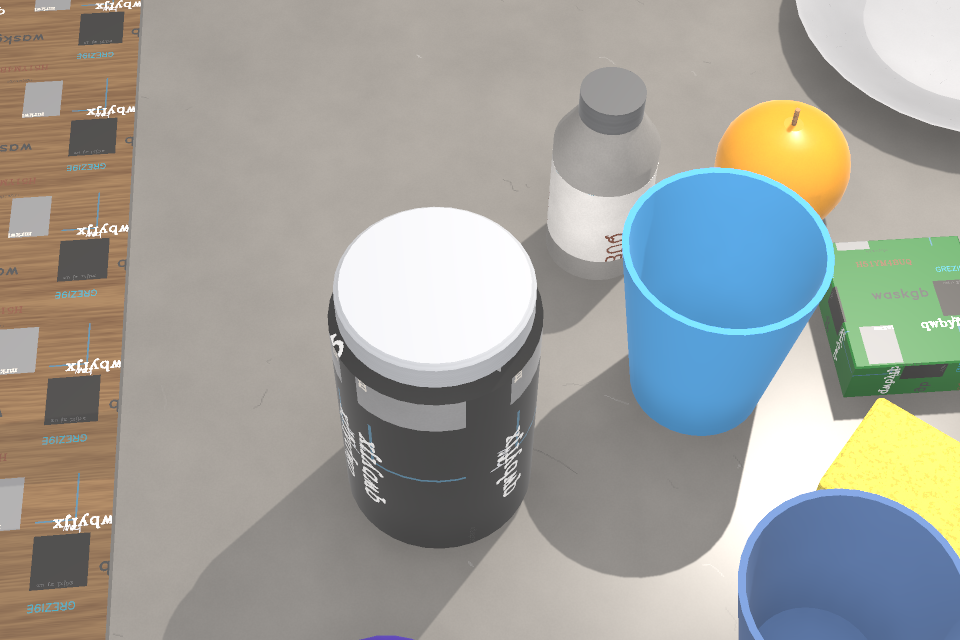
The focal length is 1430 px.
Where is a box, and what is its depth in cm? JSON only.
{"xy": [895, 316], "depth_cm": 67.3}
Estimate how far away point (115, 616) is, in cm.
61.0
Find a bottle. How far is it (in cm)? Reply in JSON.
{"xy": [599, 173], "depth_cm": 65.3}
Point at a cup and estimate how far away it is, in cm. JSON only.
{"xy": [721, 278], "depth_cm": 66.8}
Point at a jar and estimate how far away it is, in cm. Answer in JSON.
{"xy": [436, 373], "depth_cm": 51.4}
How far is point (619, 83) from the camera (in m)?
0.644
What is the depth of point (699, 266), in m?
0.665
